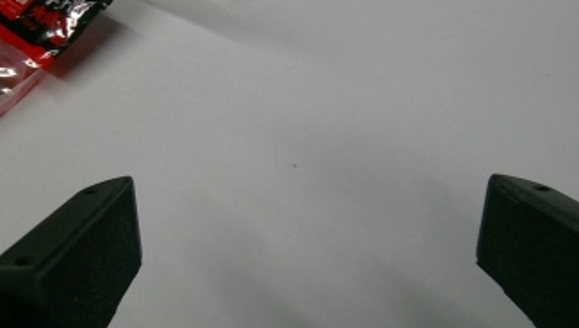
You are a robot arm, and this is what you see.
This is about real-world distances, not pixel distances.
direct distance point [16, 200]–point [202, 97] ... 9.8 cm.
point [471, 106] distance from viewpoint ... 16.1 cm.
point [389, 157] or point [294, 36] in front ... Point [389, 157].
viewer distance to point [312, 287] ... 13.4 cm.
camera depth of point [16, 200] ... 17.4 cm.
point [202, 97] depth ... 18.7 cm.
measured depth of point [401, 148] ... 15.6 cm.
